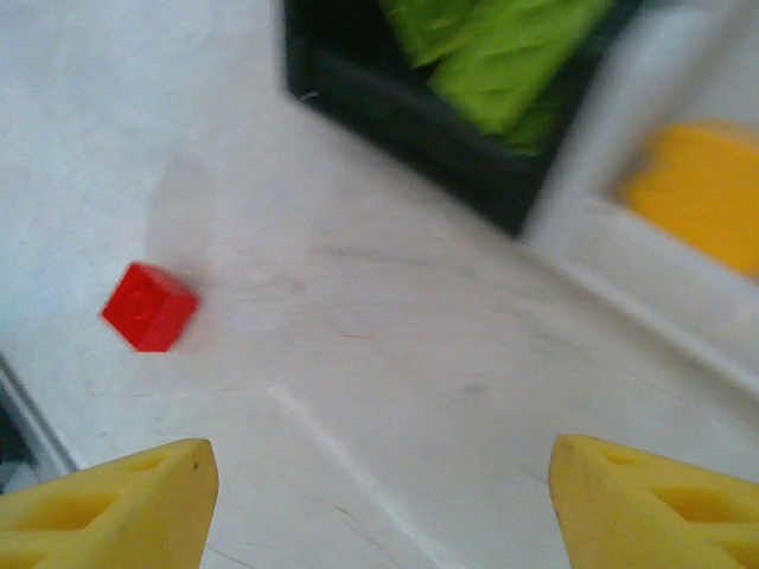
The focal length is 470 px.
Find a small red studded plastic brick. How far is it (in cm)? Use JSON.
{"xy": [151, 307], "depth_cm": 21.2}
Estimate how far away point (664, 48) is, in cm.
10.2
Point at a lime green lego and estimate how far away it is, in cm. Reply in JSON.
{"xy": [515, 42], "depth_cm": 15.1}
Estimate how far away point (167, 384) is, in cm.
23.0
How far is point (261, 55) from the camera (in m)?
0.243
